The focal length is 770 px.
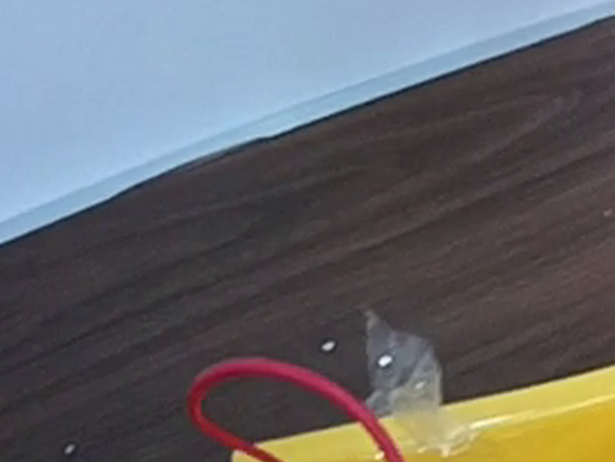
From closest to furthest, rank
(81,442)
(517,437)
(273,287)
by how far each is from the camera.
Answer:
(517,437) < (81,442) < (273,287)

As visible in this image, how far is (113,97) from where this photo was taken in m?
0.387

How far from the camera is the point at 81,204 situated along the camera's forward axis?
1.270 feet

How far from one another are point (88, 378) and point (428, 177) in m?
0.179

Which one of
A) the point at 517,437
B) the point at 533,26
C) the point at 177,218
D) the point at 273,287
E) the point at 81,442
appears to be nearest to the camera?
the point at 517,437

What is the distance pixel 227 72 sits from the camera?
0.403 meters

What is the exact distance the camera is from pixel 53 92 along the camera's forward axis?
373 millimetres

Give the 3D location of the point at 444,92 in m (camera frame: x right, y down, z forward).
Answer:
(0.073, -0.074, 0.402)

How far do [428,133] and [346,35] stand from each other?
0.259 feet

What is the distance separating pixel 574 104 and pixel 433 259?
0.128 m

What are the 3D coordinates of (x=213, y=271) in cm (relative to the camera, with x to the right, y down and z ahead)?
(-4.1, 1.8, 34.0)

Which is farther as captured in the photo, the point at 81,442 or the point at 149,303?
the point at 149,303

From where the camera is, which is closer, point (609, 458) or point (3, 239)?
point (609, 458)

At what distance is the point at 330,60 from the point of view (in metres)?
0.422

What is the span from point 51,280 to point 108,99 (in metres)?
0.098

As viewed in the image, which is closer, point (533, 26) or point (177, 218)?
point (177, 218)

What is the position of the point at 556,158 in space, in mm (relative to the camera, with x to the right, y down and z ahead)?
(119, -34, 353)

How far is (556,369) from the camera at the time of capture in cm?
27.7

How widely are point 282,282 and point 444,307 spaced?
0.230 feet

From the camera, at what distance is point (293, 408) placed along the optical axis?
0.286 m

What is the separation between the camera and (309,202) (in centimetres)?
36.0

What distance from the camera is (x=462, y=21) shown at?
0.437 m

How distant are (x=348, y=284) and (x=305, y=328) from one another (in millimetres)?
28
